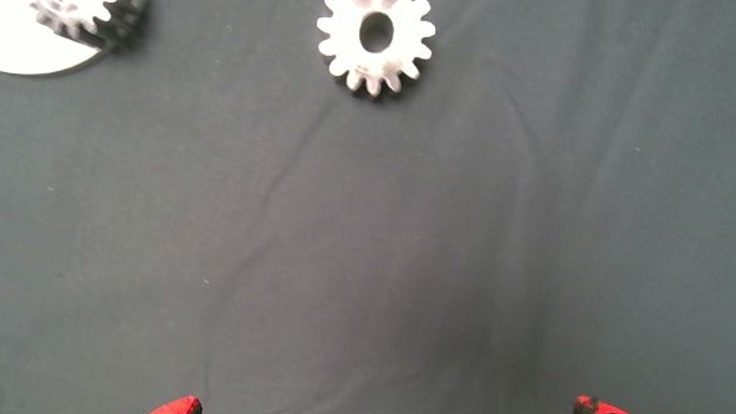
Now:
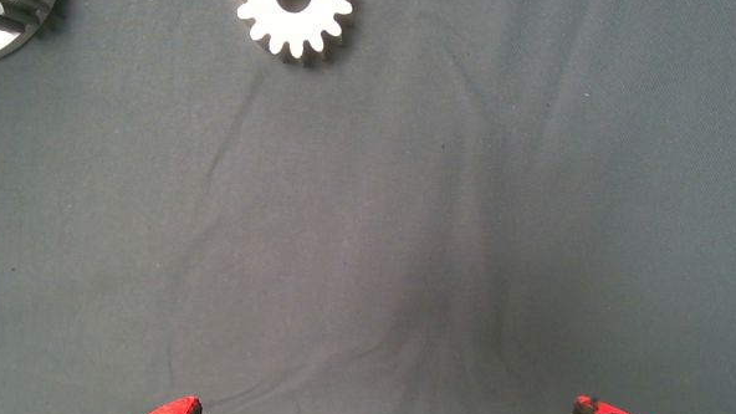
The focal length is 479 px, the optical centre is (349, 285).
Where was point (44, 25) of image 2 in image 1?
[122, 43]
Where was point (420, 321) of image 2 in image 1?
[458, 353]
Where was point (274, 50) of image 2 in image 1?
[351, 85]
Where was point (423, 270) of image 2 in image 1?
[466, 304]
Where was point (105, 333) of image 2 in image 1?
[145, 344]
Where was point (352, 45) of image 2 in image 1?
[419, 85]
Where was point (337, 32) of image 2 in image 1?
[414, 75]
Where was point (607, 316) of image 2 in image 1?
[638, 360]
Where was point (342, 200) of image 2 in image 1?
[394, 231]
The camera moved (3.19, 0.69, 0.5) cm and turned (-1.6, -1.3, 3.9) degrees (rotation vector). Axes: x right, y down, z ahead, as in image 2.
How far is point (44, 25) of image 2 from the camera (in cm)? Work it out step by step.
In image 1: (122, 43)
Lens distortion: small
With the camera's turn undone = (122, 43) rotated by (1.6, 1.3, -3.9) degrees = (116, 45)
Disparity in x = 116 - 44 = 72 px
Pixels from centre = 116 - 349 = -233 px
Depth = (focal length * move right - pixels from centre * move ahead) / disparity = (479 * 3.19 - (-233) * 0.5) / 72 = (1528.01 - (-116.5)) / 72 = 1644.51 / 72 = 22.8 cm
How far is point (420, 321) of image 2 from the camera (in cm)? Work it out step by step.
In image 1: (458, 353)
Lens distortion: small
With the camera's turn undone = (458, 353) rotated by (1.6, 1.3, -3.9) degrees = (473, 332)
Disparity in x = 473 - 420 = 53 px
Pixels from centre = 473 - 349 = 124 px
Depth = (focal length * move right - pixels from centre * move ahead) / disparity = (479 * 3.19 - 124 * 0.5) / 53 = (1528.01 - 62) / 53 = 1466.01 / 53 = 27.7 cm
